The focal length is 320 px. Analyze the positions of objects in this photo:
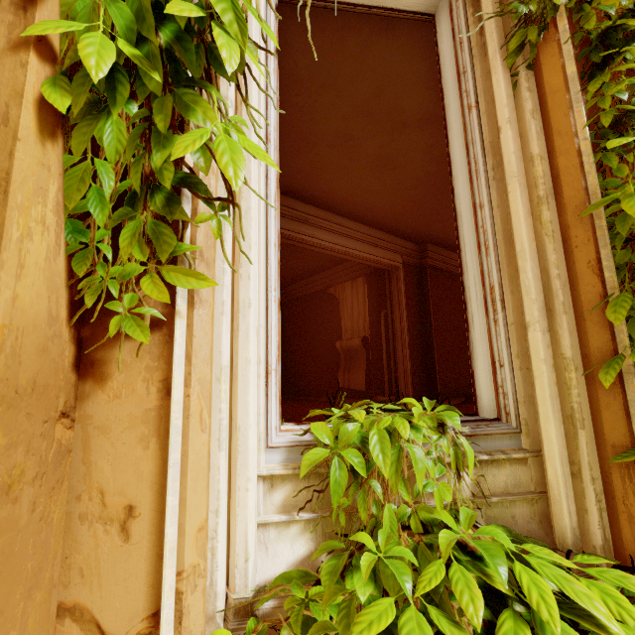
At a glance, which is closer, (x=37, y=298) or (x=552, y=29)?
(x=37, y=298)

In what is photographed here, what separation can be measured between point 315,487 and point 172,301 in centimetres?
92

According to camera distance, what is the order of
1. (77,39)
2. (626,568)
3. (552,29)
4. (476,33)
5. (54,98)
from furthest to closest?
(476,33) > (552,29) > (626,568) > (77,39) > (54,98)

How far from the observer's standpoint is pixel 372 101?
11.9 feet

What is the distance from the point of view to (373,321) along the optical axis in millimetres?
8016

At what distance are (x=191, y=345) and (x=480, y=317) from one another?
1410mm

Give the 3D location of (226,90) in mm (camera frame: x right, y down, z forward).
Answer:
(-391, -977, 1368)

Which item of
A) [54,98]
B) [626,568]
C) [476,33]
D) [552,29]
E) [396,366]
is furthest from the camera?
[396,366]

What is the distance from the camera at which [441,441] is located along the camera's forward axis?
1299 mm

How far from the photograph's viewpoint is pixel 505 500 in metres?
1.36

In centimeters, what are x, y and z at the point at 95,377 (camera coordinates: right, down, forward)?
(-71, 19, 102)

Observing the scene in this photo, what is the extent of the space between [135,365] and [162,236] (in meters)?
0.43

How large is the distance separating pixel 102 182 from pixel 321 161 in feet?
13.7

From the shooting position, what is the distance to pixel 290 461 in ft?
4.29

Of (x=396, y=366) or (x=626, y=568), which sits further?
(x=396, y=366)

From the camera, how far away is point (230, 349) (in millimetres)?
1255

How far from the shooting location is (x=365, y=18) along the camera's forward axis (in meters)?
2.76

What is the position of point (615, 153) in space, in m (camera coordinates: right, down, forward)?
(1.31, -0.72, 1.39)

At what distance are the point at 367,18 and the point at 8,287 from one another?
135 inches

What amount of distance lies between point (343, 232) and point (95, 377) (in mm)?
5679

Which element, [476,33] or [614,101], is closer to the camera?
[614,101]

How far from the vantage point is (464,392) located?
7.89 m

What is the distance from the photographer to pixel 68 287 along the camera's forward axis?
96 centimetres
